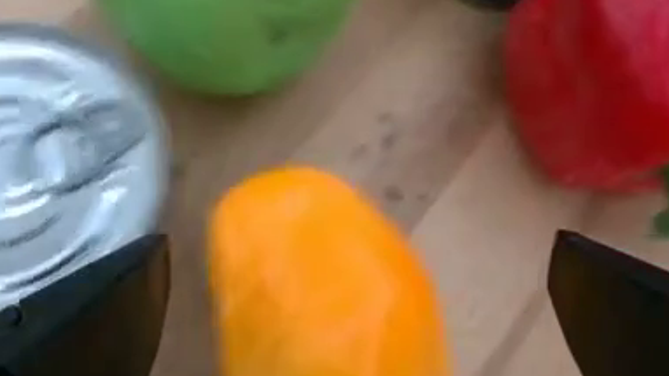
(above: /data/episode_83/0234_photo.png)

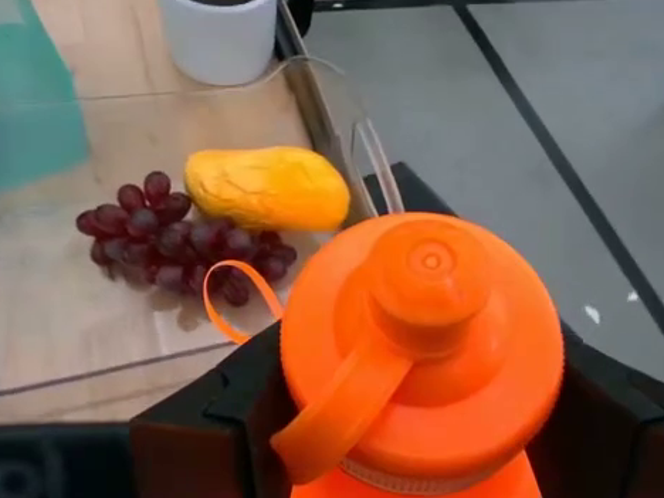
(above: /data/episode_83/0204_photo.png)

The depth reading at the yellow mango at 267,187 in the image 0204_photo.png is 29.2 centimetres.
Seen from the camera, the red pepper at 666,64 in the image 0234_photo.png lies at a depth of 14.0 centimetres.
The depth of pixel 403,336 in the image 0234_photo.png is 11.6 centimetres.
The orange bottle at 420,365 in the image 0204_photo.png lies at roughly 6.8 centimetres from the camera.
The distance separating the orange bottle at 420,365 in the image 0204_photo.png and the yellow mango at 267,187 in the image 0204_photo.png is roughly 23.7 centimetres.
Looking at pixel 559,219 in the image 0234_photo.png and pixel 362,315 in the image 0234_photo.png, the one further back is pixel 559,219 in the image 0234_photo.png.
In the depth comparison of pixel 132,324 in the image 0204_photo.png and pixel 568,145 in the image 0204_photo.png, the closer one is pixel 132,324 in the image 0204_photo.png.
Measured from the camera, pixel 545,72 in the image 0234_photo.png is 17.1 centimetres away.
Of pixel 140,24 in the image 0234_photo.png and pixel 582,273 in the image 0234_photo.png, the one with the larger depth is pixel 140,24 in the image 0234_photo.png.
